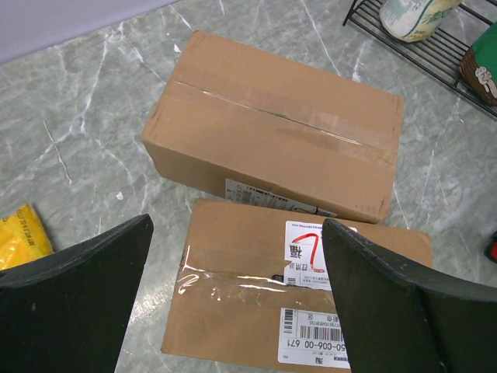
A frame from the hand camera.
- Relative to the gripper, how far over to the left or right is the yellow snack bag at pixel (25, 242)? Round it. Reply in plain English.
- Should be 24 cm left.
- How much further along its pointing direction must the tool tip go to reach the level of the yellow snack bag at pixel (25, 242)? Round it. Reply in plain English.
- Something like 8 cm.
